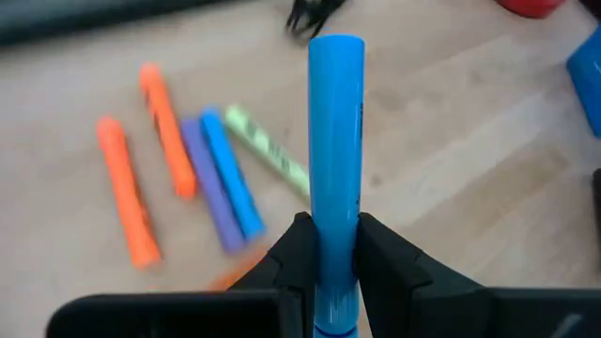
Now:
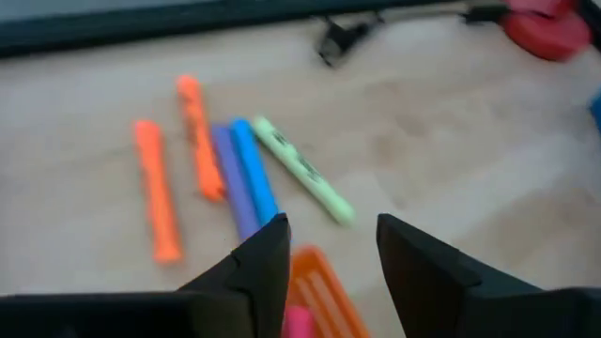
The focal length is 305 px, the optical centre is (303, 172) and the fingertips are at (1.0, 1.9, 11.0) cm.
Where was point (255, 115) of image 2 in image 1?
[226, 103]
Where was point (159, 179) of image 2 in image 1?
[128, 182]
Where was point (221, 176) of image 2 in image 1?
[192, 174]
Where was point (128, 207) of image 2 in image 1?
[101, 213]
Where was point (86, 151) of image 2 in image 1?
[51, 158]
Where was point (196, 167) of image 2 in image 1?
[167, 166]
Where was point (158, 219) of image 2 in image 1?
[131, 223]
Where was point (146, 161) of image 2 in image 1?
[112, 163]
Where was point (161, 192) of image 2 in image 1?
[132, 194]
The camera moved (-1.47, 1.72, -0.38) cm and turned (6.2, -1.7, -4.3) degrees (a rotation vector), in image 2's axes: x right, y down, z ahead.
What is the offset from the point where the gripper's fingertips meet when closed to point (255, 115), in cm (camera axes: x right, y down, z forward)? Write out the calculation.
In image 1: (226, 103)
Lens distortion: small
Corrected for the turn = (226, 103) rotated by (-6.2, 1.7, 4.3) degrees = (241, 132)
Shift in y = 132 - 115 = 17 px
Pixels from centre = 132 - 172 = -40 px
Depth = (focal length · move down - pixels from centre · move ahead) / shift = (305 · 1.72 - (-40) · (-0.38)) / 17 = (524.6 - 15.2) / 17 = 509.4 / 17 = 30.0 cm
Right of the camera = (x - centre x) · depth / focal length = (255 - 303) · 30.0 / 305 = -4.7 cm
Down from the camera = (y - centre y) · depth / focal length = (115 - 172) · 30.0 / 305 = -5.6 cm
From the fingertips = (right, down, depth) - fingertips = (-4.7, -5.6, 30.0) - (1.0, 1.9, 11.0) = (-5.7, -7.5, 19.0) cm
Would the fingertips close on that exact spot? no
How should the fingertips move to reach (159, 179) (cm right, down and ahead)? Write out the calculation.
In image 1: (128, 182)
Lens distortion: small
Corrected for the turn = (128, 182) rotated by (-6.2, 1.7, 4.3) degrees = (137, 202)
Shift in y = 202 - 179 = 23 px
Pixels from centre = 202 - 172 = 30 px
Depth = (focal length · move down - pixels from centre · move ahead) / shift = (305 · 1.72 - 30 · (-0.38)) / 23 = (524.6 - (-11.4)) / 23 = 536 / 23 = 23.3 cm
Right of the camera = (x - centre x) · depth / focal length = (159 - 303) · 23.3 / 305 = -11.0 cm
Down from the camera = (y - centre y) · depth / focal length = (179 - 172) · 23.3 / 305 = 0.5 cm
From the fingertips = (right, down, depth) - fingertips = (-11.0, 0.5, 23.3) - (1.0, 1.9, 11.0) = (-12.0, -1.4, 12.3) cm
Would the fingertips close on that exact spot? no
